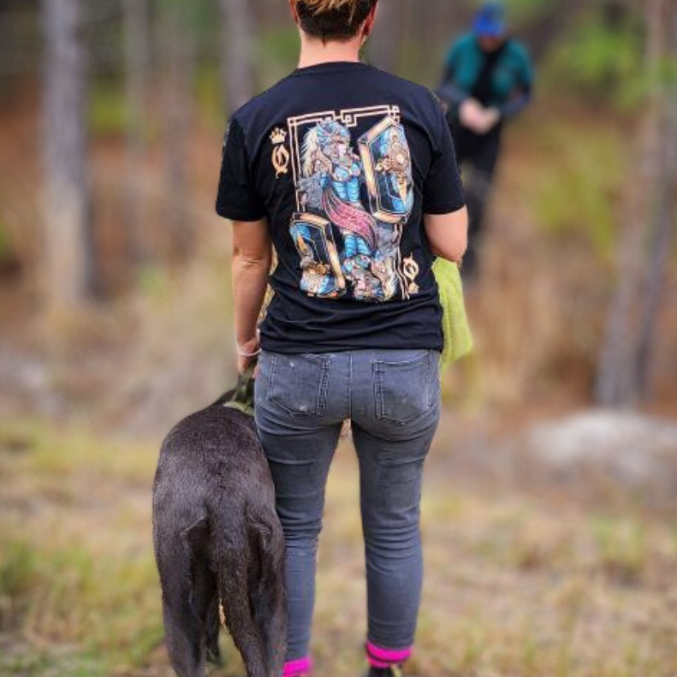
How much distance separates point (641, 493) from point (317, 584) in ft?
8.26

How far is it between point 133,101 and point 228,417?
918 cm

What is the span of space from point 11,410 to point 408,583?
5.11 meters

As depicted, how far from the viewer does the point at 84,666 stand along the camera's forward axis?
3.16 m

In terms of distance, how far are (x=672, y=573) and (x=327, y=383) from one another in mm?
2830

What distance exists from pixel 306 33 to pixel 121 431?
504cm

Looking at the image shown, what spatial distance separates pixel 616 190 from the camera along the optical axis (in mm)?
9072

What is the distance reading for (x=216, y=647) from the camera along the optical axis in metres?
2.39

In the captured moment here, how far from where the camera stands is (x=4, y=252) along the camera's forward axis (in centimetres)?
975

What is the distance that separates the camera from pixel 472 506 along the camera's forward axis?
516 cm

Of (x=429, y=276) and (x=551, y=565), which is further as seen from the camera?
(x=551, y=565)

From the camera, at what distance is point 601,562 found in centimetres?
444

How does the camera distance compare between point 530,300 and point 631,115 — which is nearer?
point 530,300

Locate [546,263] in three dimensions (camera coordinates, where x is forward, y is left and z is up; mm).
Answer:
(6908, -1513, 548)

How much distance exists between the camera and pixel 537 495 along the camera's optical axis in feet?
18.9

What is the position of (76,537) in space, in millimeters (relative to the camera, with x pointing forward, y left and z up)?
(4258, 1161, -882)

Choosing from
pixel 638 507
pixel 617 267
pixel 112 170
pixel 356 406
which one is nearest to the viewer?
pixel 356 406

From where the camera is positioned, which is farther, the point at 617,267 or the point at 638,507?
the point at 617,267

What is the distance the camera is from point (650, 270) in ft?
20.1

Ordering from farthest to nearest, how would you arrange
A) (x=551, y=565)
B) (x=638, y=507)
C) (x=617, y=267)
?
(x=617, y=267) > (x=638, y=507) > (x=551, y=565)

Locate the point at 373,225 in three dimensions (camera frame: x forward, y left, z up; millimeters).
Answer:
(2219, -82, 262)

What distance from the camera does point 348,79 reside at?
2.19 m

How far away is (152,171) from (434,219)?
13.2 m
